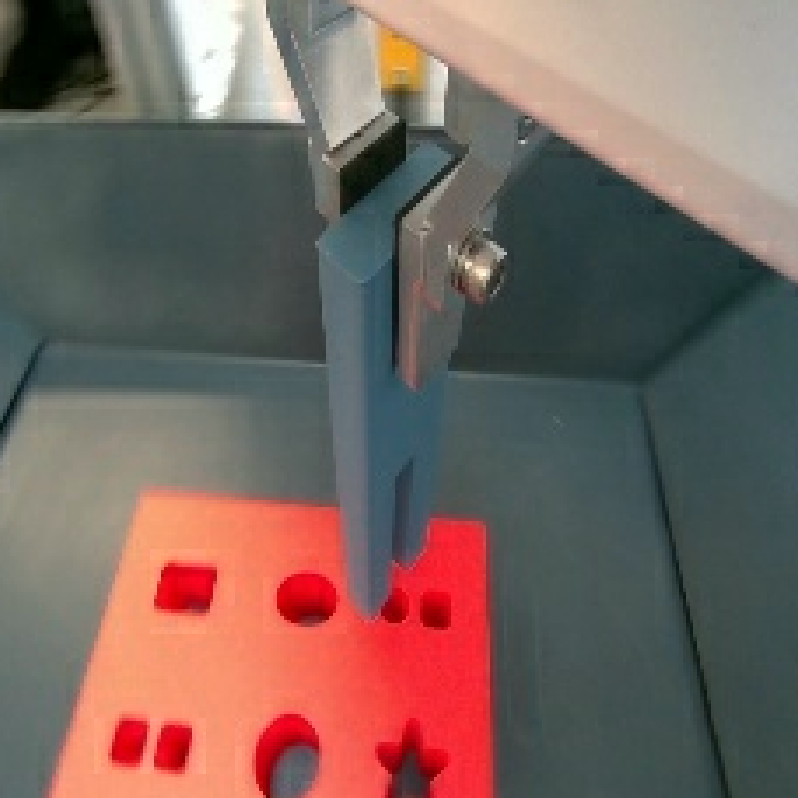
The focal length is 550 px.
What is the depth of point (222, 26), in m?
0.429
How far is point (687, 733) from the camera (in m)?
0.336
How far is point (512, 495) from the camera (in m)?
0.417
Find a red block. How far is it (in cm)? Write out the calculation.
Pixel: (232, 649)
Edge pixels: (82, 689), (488, 689)
Span in the image = 488 - 82 = 406 px
Physical span ≈ 23.0 cm
Distance from the camera = focal length * physical span / span in the image = 550 * 23.0 / 406 = 31.2 cm
